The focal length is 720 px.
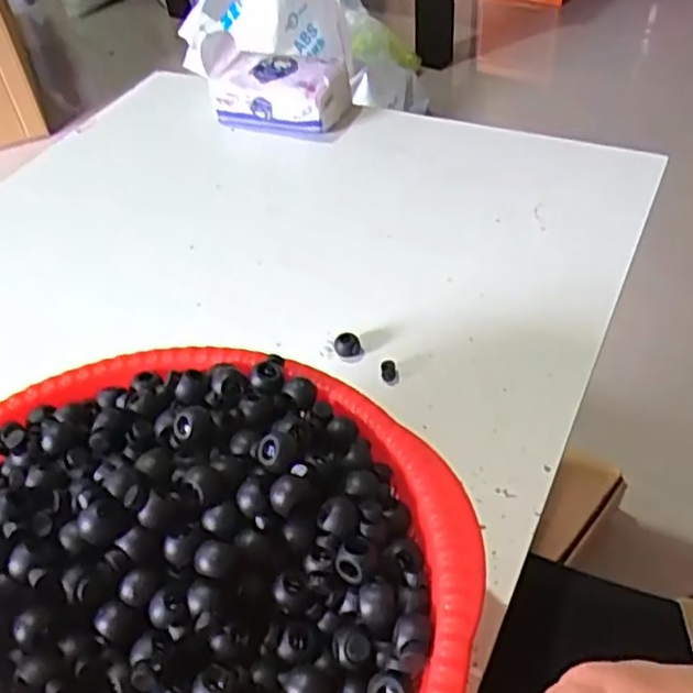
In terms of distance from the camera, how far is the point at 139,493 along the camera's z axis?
26.2cm

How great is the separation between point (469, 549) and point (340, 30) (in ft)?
4.42

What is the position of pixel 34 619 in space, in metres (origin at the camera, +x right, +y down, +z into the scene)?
(-0.108, 0.095, 0.250)

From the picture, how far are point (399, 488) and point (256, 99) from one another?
0.44 meters

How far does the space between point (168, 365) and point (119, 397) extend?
1.16 inches

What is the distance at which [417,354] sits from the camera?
0.44 m

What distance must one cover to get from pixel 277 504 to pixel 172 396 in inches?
3.09

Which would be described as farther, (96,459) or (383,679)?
(96,459)

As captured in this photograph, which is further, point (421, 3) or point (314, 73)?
point (421, 3)

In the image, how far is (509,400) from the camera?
0.41 metres

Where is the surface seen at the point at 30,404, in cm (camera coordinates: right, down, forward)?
(-14.2, 2.6, 32.1)

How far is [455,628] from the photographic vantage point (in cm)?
23.6

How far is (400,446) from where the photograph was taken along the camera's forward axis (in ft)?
0.96

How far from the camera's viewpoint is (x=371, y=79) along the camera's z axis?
1.53 metres

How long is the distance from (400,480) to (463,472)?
106 mm

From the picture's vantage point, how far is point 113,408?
12.24 inches

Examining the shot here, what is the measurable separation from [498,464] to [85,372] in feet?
0.70

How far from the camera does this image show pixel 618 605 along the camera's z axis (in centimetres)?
39.6

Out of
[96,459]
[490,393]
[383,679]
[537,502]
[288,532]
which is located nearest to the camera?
[383,679]

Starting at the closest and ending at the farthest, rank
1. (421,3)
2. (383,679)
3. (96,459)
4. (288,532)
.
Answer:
1. (383,679)
2. (288,532)
3. (96,459)
4. (421,3)

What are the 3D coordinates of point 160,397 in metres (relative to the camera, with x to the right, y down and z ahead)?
(-0.081, 0.022, 0.310)

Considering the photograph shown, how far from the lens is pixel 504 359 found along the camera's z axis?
432 mm

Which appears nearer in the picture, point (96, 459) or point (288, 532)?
point (288, 532)
